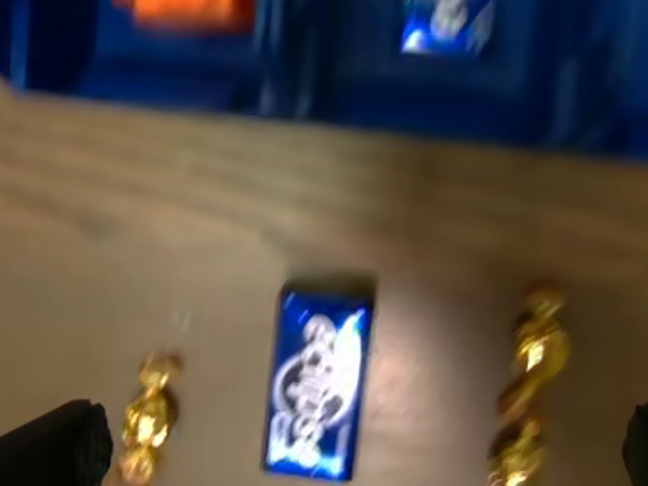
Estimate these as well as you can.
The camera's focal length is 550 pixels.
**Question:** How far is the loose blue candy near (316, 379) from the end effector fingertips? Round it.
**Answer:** The loose blue candy near (316, 379) is 0.13 m away.

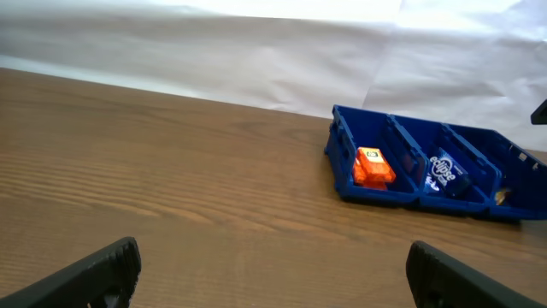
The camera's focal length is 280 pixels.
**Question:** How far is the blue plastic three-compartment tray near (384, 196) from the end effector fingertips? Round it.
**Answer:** The blue plastic three-compartment tray near (384, 196) is 0.32 m away.

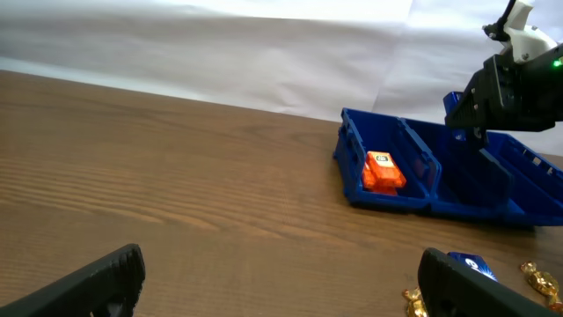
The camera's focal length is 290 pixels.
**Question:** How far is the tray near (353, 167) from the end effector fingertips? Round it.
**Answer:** The tray near (353, 167) is 0.32 m away.

